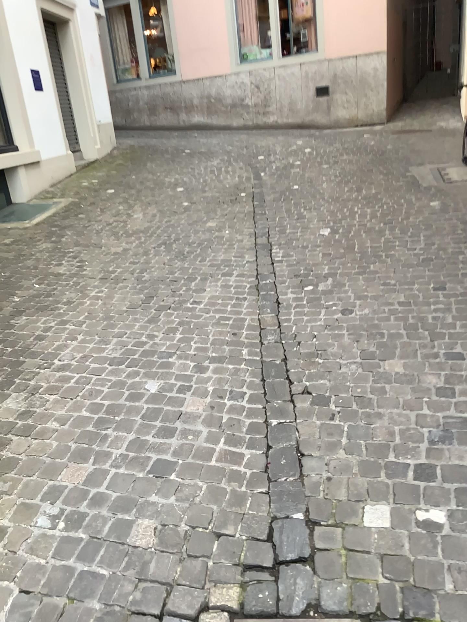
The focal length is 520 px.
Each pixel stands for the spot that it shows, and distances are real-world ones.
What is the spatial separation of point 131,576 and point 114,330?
5.71 feet

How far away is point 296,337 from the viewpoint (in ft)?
9.77

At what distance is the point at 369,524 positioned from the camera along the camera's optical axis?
1.76 metres

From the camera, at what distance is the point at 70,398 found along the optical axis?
2.59m

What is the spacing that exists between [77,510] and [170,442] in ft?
1.55

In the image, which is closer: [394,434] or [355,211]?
[394,434]

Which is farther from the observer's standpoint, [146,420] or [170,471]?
[146,420]

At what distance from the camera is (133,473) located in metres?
2.09

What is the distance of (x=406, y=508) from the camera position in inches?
70.7

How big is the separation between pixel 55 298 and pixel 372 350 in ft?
7.43

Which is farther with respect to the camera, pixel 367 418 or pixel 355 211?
pixel 355 211

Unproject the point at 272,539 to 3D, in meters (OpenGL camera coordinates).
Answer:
(0.14, -0.81, -1.77)

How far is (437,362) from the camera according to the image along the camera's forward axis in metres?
2.56

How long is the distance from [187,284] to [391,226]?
6.27 ft

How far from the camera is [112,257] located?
4492 mm

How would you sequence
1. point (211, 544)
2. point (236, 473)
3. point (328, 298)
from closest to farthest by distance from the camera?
point (211, 544) → point (236, 473) → point (328, 298)

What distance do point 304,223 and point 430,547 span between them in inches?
140

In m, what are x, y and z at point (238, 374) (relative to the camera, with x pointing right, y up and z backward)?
(0.03, -0.37, -2.69)

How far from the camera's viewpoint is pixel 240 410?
7.94 ft

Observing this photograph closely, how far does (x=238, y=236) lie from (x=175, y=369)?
2.26m

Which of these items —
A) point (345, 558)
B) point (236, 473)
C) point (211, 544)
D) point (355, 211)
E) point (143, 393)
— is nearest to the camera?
point (345, 558)

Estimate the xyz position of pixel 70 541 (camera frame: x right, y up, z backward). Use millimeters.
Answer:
(-569, -836, -1812)

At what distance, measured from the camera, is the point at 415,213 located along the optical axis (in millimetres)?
4664
